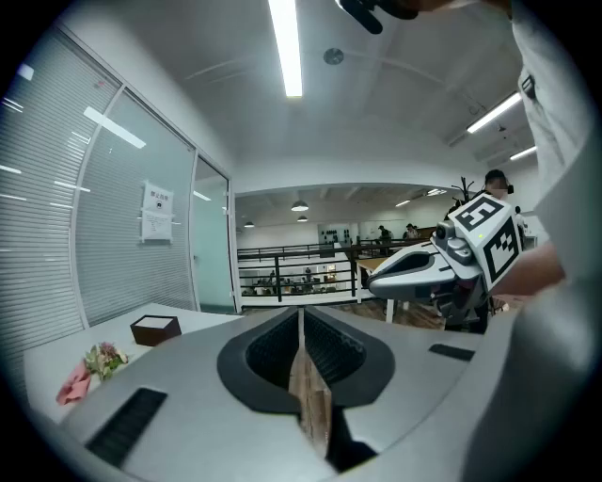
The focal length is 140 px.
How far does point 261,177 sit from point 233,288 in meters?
2.04

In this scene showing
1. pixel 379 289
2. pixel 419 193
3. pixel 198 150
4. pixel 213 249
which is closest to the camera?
pixel 379 289

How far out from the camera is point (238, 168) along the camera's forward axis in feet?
7.95

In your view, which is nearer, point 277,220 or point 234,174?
point 234,174

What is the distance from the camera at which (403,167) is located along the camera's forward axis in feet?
7.66

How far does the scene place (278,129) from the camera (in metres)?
2.32

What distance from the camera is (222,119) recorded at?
1.77 metres

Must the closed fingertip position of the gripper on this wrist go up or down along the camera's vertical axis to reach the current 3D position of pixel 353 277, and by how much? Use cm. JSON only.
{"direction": "down", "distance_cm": 67.5}

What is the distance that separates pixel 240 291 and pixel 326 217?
2.65 meters

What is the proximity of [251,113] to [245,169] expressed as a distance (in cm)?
103.2

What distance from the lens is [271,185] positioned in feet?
8.04

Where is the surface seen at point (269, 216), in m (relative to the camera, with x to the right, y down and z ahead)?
(-0.787, -0.566, 3.684)

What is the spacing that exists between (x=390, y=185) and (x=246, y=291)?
144.48 inches

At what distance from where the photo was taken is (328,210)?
3644 millimetres

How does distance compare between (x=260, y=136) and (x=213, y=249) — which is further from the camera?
(x=260, y=136)

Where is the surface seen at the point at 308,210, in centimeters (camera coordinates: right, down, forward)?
(25.3, -73.3, 366.2)

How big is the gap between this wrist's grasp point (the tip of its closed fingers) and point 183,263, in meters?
1.64

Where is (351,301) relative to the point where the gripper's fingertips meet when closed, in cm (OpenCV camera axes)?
(92.1, 108.0, 222.5)

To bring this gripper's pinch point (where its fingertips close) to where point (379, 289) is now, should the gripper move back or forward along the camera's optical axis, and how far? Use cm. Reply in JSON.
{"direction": "forward", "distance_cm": 4.1}

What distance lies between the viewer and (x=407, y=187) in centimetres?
249.8

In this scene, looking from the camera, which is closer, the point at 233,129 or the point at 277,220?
the point at 233,129

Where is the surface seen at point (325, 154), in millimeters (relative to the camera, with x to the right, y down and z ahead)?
(494, -1553, 2398)

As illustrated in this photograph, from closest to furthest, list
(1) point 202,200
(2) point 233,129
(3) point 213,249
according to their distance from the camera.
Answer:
(1) point 202,200 → (3) point 213,249 → (2) point 233,129

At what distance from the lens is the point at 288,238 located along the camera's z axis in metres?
3.67

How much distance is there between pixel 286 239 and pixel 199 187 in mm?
2399

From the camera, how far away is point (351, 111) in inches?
86.15

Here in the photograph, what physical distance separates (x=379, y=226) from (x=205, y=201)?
3960 mm
